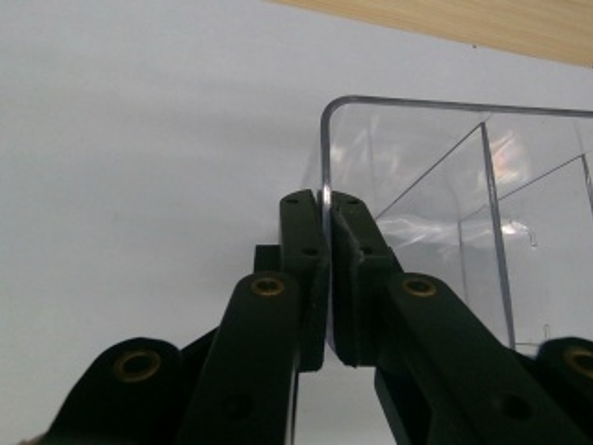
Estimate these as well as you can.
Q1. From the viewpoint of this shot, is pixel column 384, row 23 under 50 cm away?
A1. yes

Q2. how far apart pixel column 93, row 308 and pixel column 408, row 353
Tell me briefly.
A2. Roughly 15.2 cm in a straight line.

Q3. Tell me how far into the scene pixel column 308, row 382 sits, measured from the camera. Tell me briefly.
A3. It's about 18.7 cm away.

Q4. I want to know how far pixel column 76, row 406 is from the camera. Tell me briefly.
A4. That's 5.2 cm.

